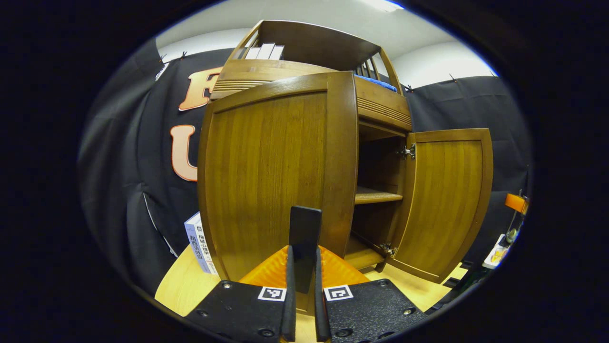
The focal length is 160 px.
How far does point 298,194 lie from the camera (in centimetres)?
17.2

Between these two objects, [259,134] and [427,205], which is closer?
[259,134]

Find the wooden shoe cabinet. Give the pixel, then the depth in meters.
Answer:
(380, 109), 0.339 meters

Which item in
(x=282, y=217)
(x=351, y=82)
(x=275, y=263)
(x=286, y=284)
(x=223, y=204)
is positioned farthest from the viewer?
(x=223, y=204)

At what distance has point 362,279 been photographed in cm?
6.9

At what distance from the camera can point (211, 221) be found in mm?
242

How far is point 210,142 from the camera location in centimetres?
22.4

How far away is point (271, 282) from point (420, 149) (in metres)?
0.47

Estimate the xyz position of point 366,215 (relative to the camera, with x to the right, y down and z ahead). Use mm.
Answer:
(267, 199, 587)

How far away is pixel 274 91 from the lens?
171 millimetres

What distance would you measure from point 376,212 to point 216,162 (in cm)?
55.7

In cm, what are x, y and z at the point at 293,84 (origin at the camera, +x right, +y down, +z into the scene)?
(-1.2, -12.9, 16.2)

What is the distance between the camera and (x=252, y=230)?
0.646 ft

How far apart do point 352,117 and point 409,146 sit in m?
0.36

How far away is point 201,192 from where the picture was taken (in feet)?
0.80

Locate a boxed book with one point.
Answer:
[200, 247]

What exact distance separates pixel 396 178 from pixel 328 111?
0.41 meters

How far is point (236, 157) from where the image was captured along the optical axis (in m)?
0.20

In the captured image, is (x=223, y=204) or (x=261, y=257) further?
(x=223, y=204)
